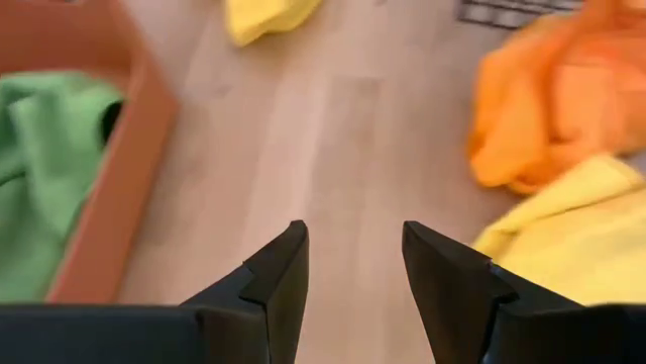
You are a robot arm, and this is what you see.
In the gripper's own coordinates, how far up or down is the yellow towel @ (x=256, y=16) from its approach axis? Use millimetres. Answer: The gripper should go 98 mm up.
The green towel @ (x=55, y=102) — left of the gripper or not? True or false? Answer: true
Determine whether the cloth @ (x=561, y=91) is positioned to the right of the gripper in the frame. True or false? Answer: true
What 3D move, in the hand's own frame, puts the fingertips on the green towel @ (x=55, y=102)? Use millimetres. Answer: You'd move 205 mm to the left, 32 mm up and 141 mm forward.
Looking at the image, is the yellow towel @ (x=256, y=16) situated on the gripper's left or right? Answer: Left, as far as I can tell.
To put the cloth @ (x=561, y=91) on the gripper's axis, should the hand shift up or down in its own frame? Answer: In the gripper's frame, pointing straight at the cloth @ (x=561, y=91) requires the gripper to move up.
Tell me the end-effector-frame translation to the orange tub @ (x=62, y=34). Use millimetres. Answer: In the tool frame, the offset from the fingertips to the orange tub @ (x=62, y=34) is 245 mm to the left, 83 mm up and 218 mm forward.
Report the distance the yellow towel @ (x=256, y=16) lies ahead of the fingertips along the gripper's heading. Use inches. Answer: Estimated 9.0 in.
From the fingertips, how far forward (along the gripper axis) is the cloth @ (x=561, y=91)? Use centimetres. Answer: That'd be 11.9 cm.
